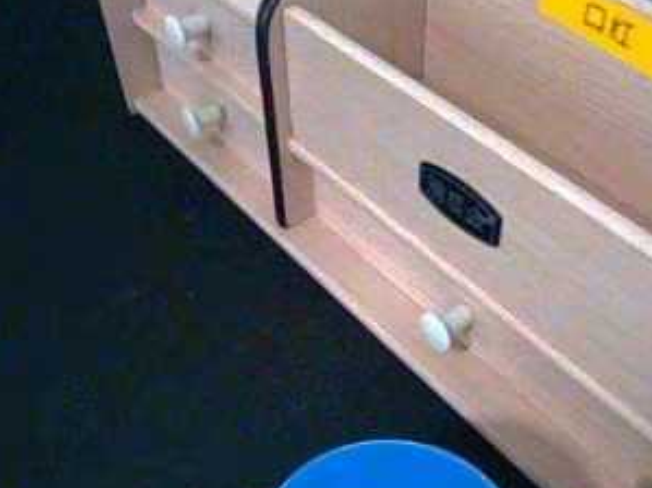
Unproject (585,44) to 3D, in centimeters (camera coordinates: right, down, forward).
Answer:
(7.2, -5.5, 23.5)

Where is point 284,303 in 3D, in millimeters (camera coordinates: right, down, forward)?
(-14, 20, 290)

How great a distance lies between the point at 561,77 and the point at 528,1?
0.024 m

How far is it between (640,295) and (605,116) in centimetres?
8.0

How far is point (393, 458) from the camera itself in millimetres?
176

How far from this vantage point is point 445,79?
0.293m

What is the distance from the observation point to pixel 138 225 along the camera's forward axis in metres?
0.322

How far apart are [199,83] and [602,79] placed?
15.9 cm

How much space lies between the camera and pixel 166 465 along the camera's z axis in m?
0.246

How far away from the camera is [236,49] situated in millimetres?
292

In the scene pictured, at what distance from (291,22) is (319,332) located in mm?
98

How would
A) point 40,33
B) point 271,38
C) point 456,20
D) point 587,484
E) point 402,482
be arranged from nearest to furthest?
point 402,482 < point 587,484 < point 271,38 < point 456,20 < point 40,33

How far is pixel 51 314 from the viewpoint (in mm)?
291

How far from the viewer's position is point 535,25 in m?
0.248

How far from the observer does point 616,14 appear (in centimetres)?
22.2

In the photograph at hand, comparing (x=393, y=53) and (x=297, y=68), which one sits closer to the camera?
(x=297, y=68)

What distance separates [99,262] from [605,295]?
0.188 m

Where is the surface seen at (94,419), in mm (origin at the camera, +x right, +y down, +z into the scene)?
(-69, 53, 259)

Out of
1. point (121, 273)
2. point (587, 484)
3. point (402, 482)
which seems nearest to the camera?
point (402, 482)

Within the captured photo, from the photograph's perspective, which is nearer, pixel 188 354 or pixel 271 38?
pixel 271 38

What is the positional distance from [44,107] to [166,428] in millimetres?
185

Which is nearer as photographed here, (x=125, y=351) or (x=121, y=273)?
(x=125, y=351)

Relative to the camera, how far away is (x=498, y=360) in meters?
0.247
